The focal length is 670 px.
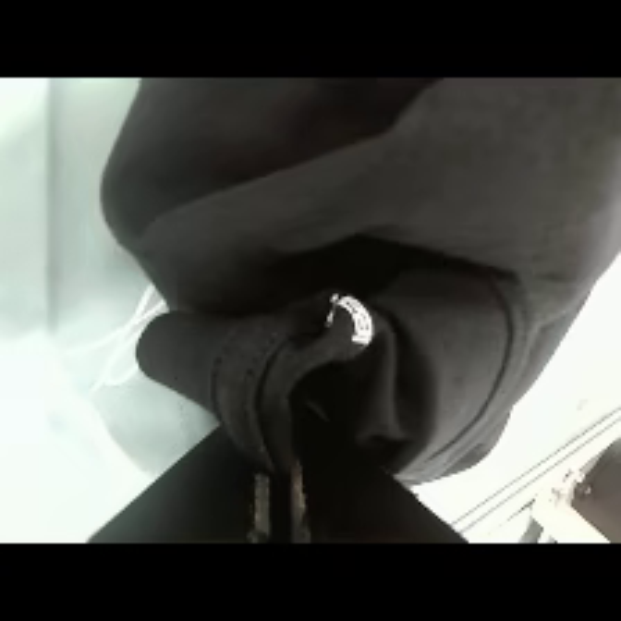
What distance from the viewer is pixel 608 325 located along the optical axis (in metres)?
0.468

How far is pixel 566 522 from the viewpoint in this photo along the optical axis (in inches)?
21.11

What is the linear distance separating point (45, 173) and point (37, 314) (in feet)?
0.117

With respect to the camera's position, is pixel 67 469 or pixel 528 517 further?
pixel 528 517

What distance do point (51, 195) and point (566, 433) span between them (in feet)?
1.499

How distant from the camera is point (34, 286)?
161 millimetres

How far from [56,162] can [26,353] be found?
0.049m

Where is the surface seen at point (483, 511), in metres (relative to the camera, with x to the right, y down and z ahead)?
(0.132, 0.129, 0.453)

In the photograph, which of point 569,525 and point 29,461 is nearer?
point 29,461

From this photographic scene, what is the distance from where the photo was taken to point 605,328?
46.7cm

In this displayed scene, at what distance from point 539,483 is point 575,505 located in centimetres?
7.5

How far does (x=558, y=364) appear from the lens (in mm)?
432

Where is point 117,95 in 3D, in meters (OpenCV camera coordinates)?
(-0.039, -0.051, 0.151)

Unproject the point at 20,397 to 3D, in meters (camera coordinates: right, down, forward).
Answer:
(-0.069, 0.020, 0.172)

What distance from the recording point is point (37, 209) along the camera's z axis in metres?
0.152

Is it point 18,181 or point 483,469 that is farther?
point 483,469

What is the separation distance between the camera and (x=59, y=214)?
6.17 inches

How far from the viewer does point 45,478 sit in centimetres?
18.8

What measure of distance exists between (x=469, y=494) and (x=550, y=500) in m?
0.167

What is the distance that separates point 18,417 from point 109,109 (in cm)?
8.2

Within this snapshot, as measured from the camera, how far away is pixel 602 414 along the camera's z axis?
21.78 inches
